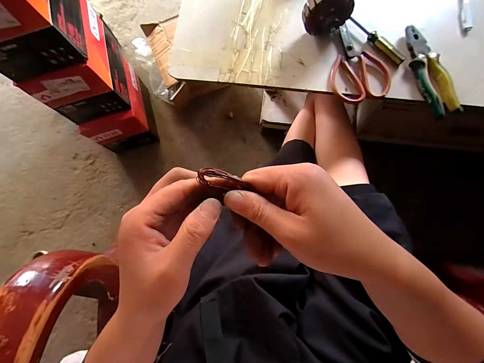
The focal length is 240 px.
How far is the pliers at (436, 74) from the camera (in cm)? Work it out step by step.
Opposite edges: (409, 25), (444, 115)
True size parallel to the image plane ≈ 18.0 cm
Size in the image = √((444 - 409)² + (115 - 25)²) = 97 px
Distance from the camera = focal length × true size / size in the image = 240 × 18.0 / 97 = 44.5 cm
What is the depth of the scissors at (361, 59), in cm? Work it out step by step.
Opposite edges: (339, 30), (390, 84)
True size parallel to the image plane ≈ 14.5 cm
Size in the image = √((390 - 339)² + (84 - 30)²) = 74 px
Distance from the camera = focal length × true size / size in the image = 240 × 14.5 / 74 = 47.0 cm
